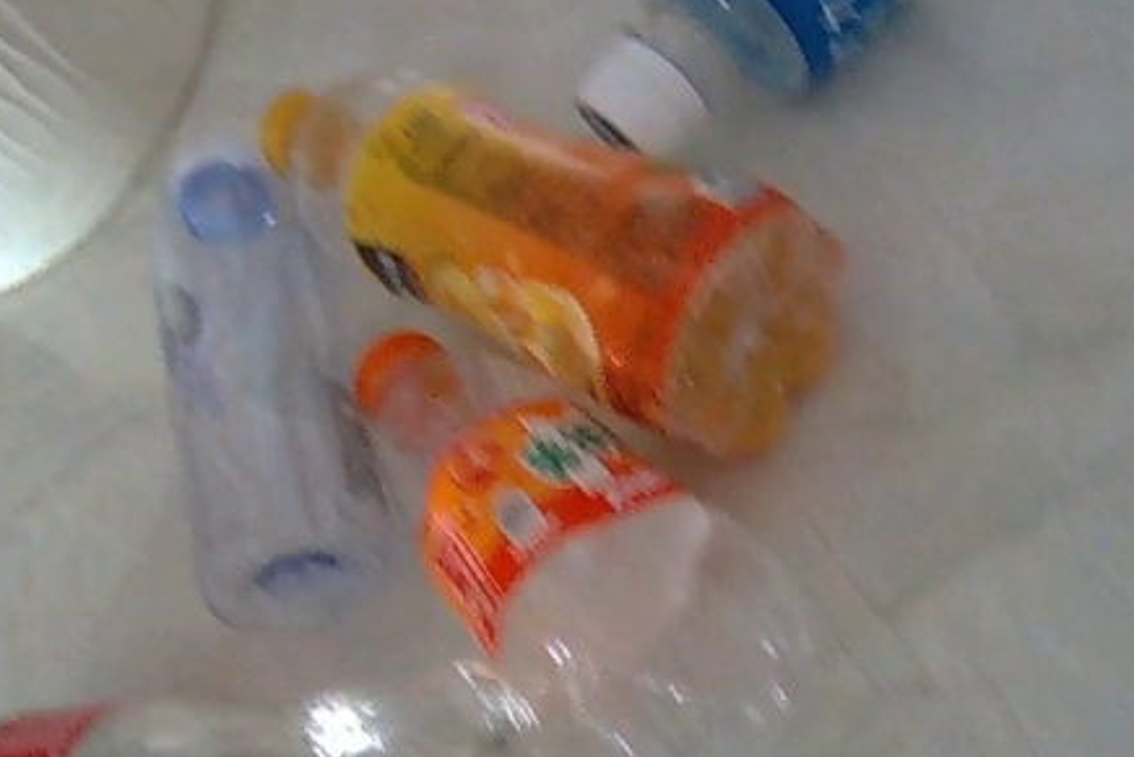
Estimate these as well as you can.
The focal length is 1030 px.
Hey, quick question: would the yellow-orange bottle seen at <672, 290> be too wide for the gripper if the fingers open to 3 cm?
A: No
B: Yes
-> B
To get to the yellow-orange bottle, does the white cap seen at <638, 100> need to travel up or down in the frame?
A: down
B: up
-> A
